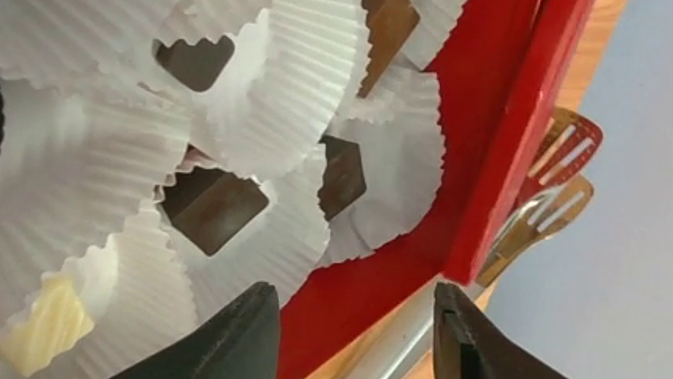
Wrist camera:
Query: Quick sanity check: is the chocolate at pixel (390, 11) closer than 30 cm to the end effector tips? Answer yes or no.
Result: yes
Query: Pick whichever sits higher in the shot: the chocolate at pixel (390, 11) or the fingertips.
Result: the chocolate at pixel (390, 11)
